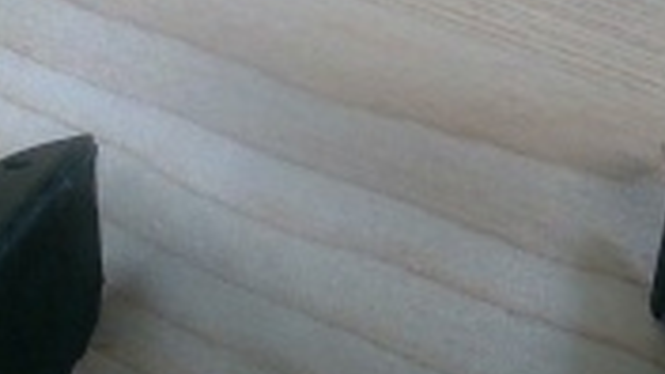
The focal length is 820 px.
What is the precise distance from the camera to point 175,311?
0.138m

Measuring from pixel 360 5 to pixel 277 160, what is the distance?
0.112ft

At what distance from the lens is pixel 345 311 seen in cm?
13.8

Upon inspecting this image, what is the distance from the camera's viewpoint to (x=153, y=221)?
14.3 centimetres

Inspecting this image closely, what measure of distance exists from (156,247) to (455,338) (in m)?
0.053

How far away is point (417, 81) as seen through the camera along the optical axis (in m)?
0.149

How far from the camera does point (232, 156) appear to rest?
0.145m

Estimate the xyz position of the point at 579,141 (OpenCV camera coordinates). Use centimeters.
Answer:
(4.3, -0.8, 14.5)

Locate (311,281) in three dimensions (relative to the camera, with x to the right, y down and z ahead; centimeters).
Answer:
(-0.4, 1.6, 13.9)

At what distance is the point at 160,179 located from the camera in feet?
0.475

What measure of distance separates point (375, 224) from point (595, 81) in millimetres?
48

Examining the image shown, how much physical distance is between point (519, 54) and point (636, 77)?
2.1cm

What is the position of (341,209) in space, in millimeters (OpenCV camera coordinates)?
(1, 4, 142)

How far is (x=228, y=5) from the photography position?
154 mm

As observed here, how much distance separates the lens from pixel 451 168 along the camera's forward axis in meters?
0.144

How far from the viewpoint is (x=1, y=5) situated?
155 mm

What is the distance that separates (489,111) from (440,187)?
0.055 feet

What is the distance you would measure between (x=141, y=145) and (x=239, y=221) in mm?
23
